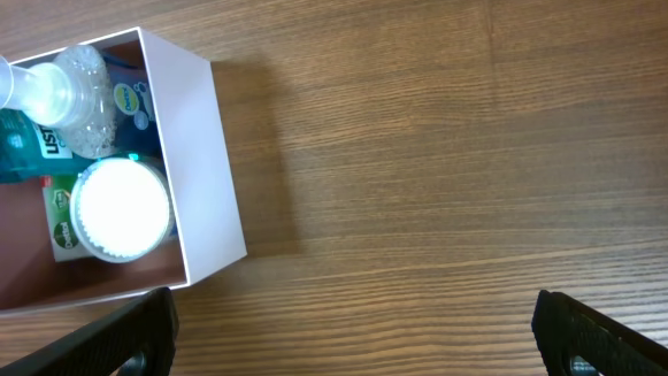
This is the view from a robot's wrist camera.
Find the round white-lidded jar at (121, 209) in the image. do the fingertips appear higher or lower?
Lower.

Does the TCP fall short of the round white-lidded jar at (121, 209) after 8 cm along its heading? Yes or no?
Yes.

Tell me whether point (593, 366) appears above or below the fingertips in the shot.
Below.

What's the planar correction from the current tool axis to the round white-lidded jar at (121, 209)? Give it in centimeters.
18.8 cm left, 7.5 cm down.

